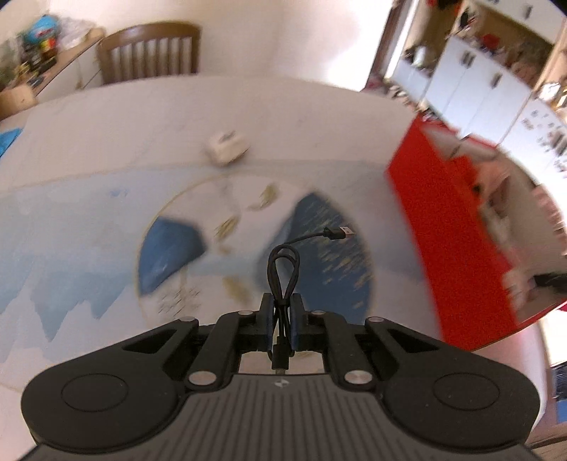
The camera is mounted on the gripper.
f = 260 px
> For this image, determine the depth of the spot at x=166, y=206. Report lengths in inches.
Around 11.3 inches.
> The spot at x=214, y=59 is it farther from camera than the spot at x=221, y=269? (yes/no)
Yes.
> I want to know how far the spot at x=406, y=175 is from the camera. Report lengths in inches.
Around 12.6 inches.
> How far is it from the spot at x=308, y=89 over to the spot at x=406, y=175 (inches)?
Roughly 12.3 inches in a straight line.
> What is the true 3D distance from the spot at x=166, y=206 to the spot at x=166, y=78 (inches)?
I'd say 14.9 inches.
